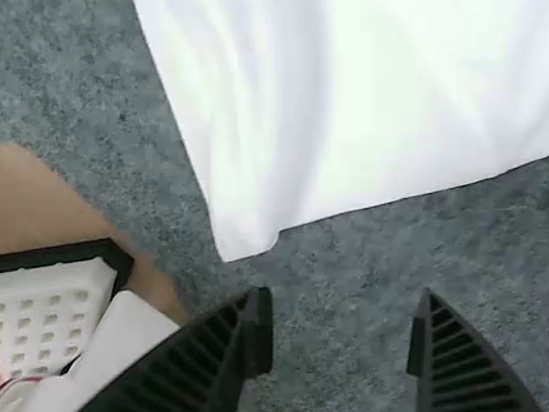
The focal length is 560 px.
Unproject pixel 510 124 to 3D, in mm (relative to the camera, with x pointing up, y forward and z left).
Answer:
(27, 183, -78)

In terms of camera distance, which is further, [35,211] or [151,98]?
[35,211]

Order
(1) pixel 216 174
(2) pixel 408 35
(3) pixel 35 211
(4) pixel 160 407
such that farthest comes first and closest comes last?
(3) pixel 35 211 → (1) pixel 216 174 → (2) pixel 408 35 → (4) pixel 160 407

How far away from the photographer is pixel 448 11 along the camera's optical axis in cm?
17.0

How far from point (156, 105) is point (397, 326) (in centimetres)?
12.2

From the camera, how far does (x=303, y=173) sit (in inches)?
7.67

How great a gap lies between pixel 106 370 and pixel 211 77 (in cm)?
10.2

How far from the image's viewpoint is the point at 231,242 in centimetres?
19.7

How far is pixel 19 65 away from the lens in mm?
185

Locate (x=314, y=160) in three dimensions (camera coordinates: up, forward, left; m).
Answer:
(0.015, 0.193, -0.014)

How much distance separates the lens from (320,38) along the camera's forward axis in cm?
17.6

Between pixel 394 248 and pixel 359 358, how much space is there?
52 millimetres

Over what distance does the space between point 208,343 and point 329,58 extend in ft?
0.341

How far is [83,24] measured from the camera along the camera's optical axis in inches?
7.07

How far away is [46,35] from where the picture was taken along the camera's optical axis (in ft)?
0.595

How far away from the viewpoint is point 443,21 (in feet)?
0.561

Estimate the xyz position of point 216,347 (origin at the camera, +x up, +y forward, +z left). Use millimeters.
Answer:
(-28, 111, 11)

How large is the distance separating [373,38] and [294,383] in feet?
0.457

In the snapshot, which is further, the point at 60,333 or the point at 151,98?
the point at 60,333

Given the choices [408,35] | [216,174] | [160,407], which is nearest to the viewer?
[160,407]

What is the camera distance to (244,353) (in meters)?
0.117

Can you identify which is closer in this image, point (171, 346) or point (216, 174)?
point (171, 346)

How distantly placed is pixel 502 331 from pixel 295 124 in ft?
0.384
